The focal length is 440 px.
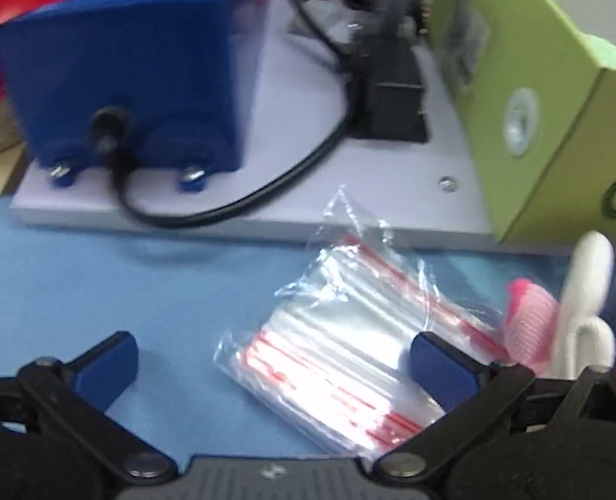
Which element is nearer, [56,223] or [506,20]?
[506,20]

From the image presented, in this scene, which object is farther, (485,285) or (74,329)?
(485,285)

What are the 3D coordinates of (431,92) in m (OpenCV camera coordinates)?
(0.066, -0.083, 0.215)

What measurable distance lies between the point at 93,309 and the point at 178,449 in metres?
0.07

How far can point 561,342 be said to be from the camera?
126mm

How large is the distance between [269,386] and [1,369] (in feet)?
0.35

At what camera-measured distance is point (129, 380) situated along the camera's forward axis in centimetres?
12.5

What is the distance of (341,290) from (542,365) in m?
0.08

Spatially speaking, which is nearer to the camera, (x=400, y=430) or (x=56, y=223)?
(x=400, y=430)

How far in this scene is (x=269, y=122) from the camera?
0.19m

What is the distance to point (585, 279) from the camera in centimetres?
12.5

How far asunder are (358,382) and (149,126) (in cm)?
12.2

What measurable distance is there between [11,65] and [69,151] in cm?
4.8

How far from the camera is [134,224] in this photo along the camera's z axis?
6.66 inches

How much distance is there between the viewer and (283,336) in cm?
15.5

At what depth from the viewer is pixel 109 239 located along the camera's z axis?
17.2 cm

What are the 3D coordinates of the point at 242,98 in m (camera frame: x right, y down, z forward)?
(-0.025, -0.059, 0.161)

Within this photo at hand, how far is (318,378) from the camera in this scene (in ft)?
0.48

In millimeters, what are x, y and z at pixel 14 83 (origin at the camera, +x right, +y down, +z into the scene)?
(-111, -63, 130)

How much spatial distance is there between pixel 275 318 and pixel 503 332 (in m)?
0.09

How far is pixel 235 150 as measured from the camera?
0.551 ft
